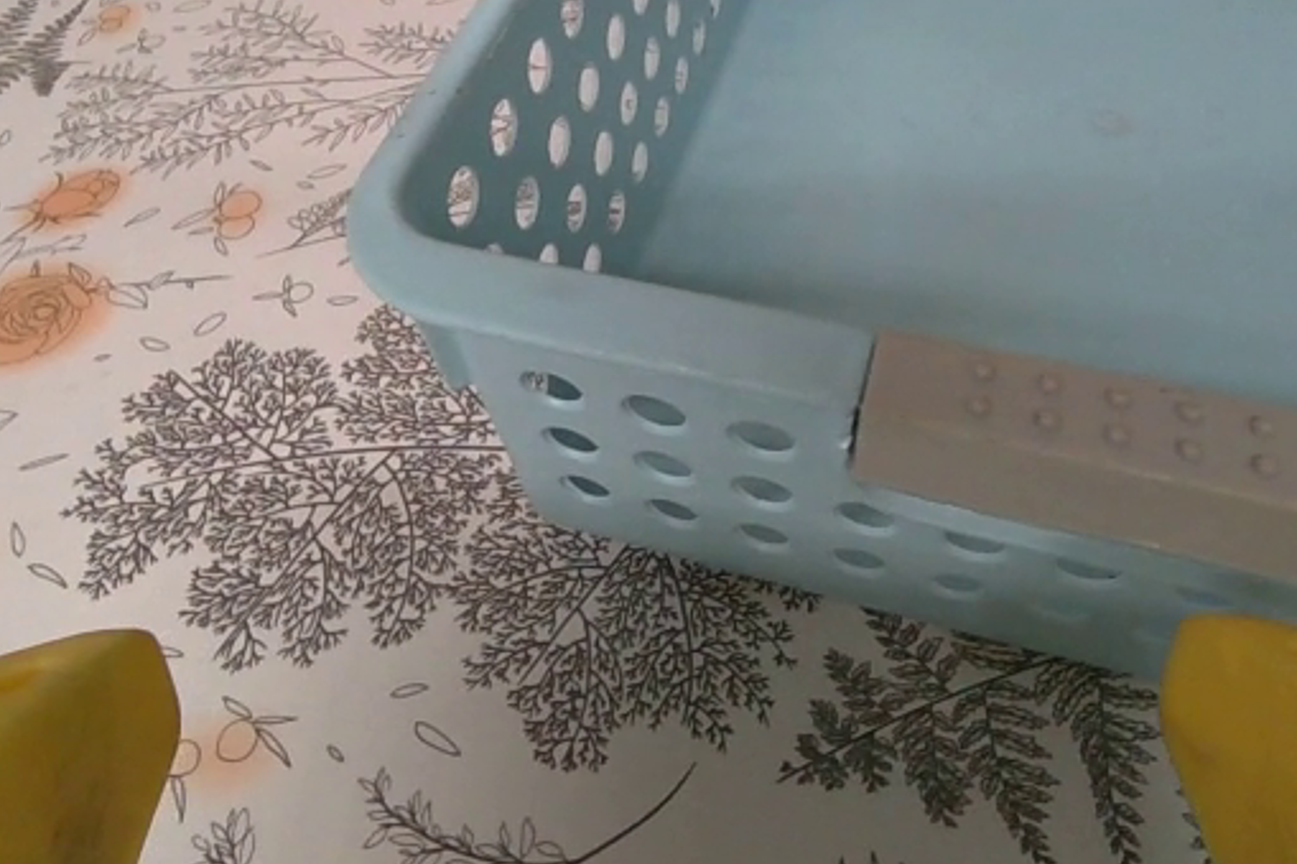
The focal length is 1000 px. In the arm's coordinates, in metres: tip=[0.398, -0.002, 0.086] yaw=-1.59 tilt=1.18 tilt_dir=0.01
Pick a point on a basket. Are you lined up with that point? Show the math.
Basket: pixel (676, 370)
Going straight down, the gripper lands at: (702, 857)
Error right in the picture ≈ 0.001 m
Error up in the picture ≈ 0.027 m
Picture right, in the arm's axes = (cos(yaw), sin(yaw)) = (cos(-1.59), sin(-1.59)) = (-0.019, -1.000)
Picture up, in the arm's axes = (-sin(yaw), cos(yaw)) = (1.000, -0.019)
Move = error right × picture right + error up × picture up = 0.001 × (-0.019, -1.000) + 0.027 × (1.000, -0.019) = (0.027, -0.002) m
New position = tip + move = (0.398, -0.002) + (0.027, -0.002) = (0.425, -0.004) m
Distance to move = √(0.027² + (-0.002)²) = 0.027 m
Lined up (within 0.02 m)? 0.027 ≥ 0.02, so no
